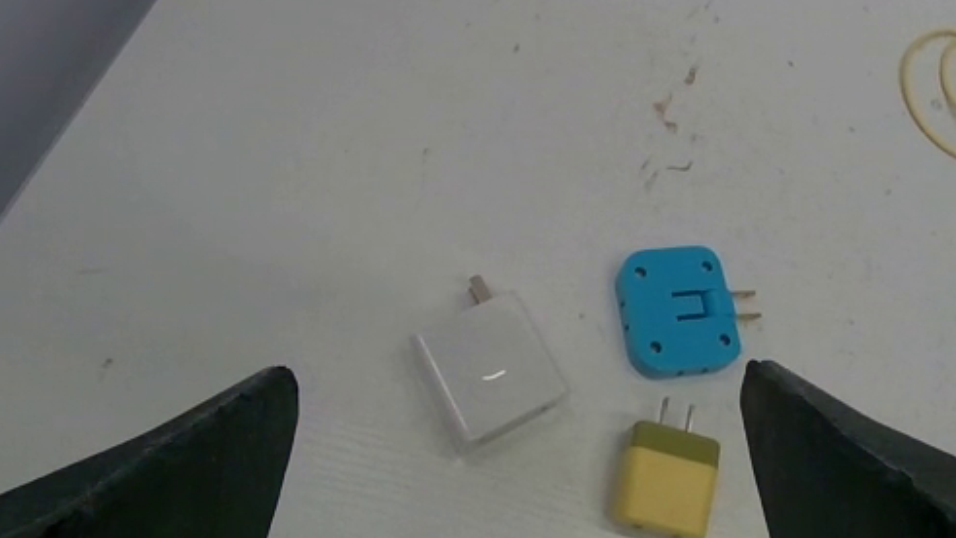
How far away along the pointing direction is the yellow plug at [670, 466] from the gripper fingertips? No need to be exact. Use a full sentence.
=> Along the tool axis, the yellow plug at [670, 466] sits beyond the tool tip by 7 centimeters.
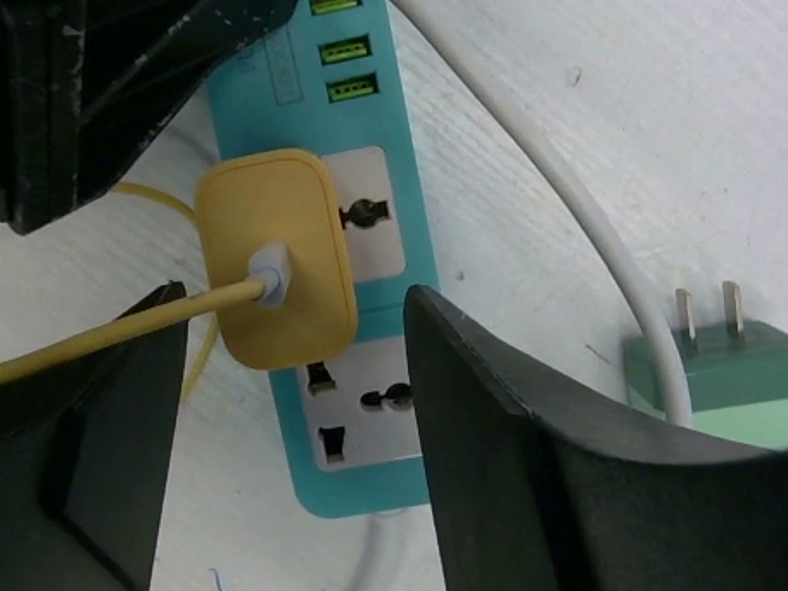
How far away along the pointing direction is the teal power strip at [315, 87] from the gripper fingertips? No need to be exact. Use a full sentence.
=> Along the tool axis, the teal power strip at [315, 87] sits beyond the tool tip by 5 centimeters.
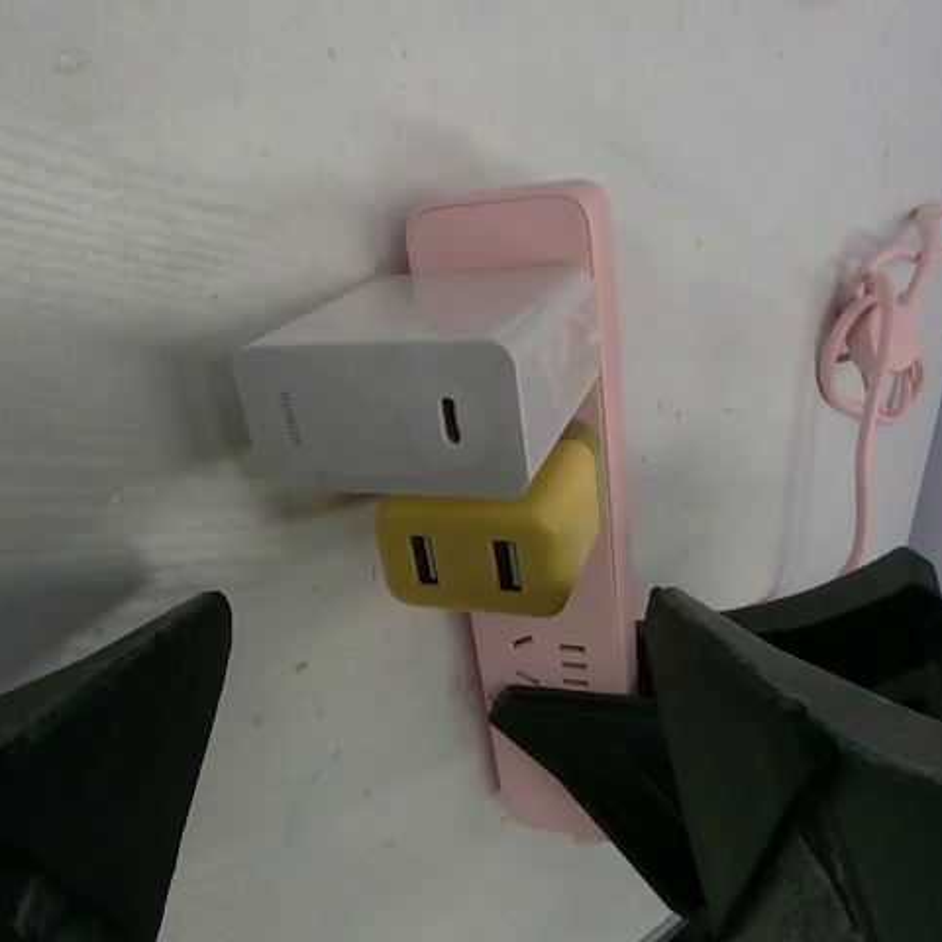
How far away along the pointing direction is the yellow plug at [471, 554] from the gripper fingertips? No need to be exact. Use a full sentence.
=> Along the tool axis, the yellow plug at [471, 554] sits beyond the tool tip by 1 centimeter.
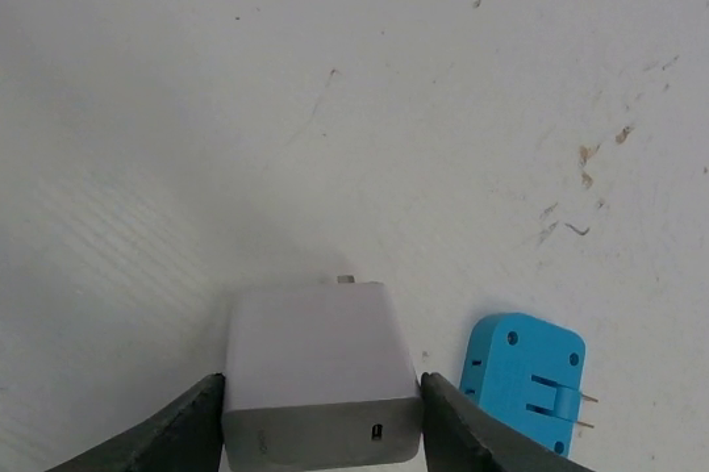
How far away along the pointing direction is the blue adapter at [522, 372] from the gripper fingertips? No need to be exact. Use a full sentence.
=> Along the tool axis, the blue adapter at [522, 372] sits beyond the tool tip by 4 centimeters.
